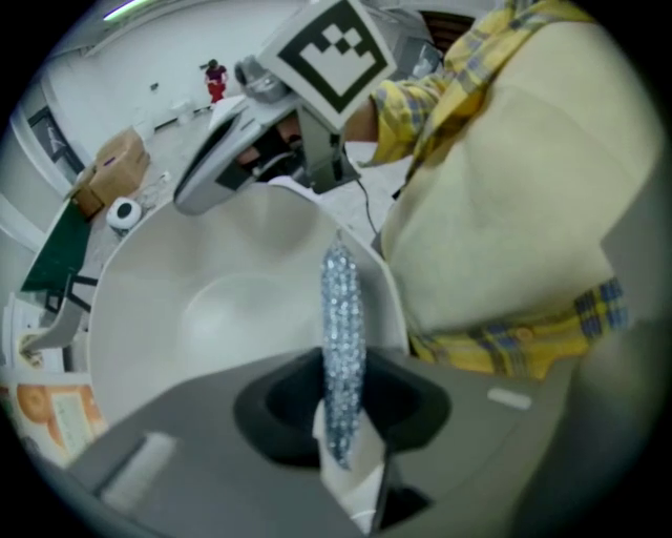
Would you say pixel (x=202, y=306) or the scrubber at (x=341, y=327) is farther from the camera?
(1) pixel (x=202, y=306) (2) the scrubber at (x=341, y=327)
(1)
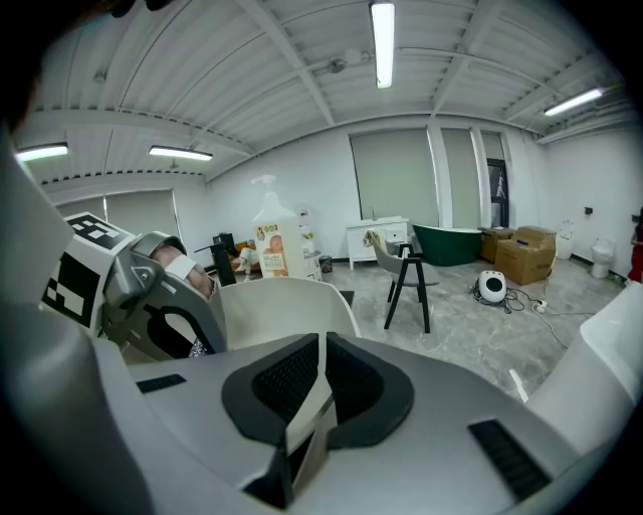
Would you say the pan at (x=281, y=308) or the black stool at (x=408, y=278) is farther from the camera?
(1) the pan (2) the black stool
(2)
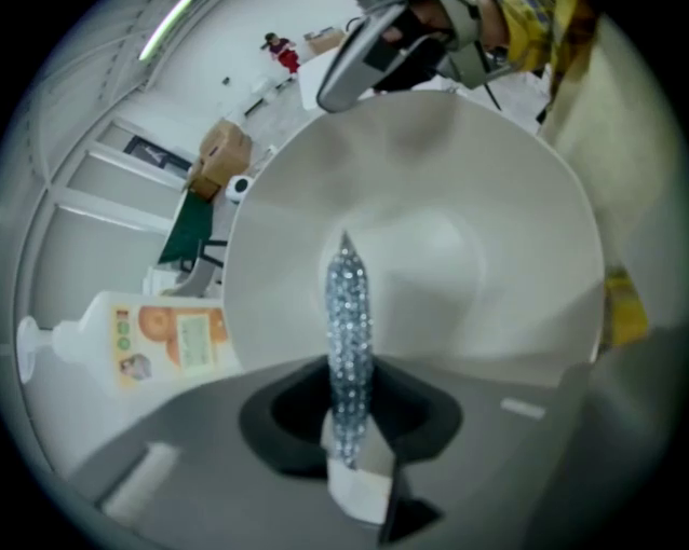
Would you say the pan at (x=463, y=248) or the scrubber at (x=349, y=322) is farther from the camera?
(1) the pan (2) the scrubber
(1)
